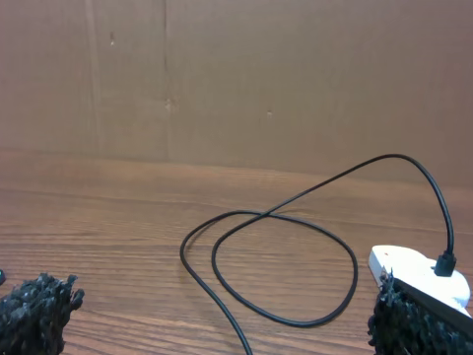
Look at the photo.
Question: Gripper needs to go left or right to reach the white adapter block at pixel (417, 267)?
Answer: right

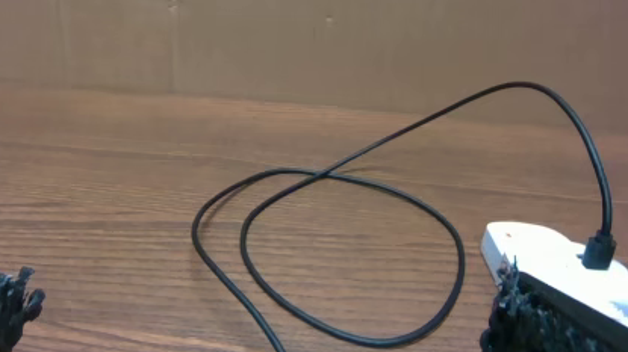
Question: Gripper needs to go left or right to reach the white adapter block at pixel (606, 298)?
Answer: right

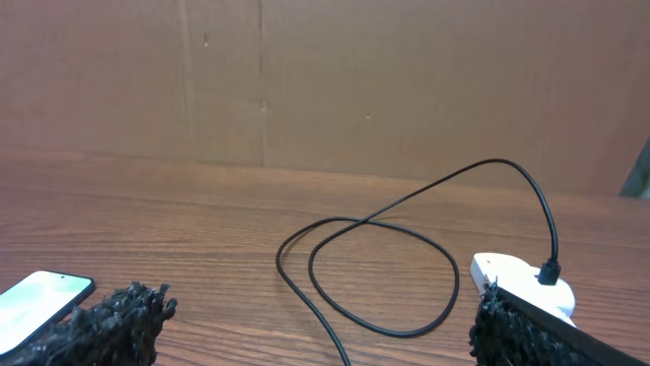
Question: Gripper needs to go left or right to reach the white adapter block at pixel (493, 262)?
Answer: right

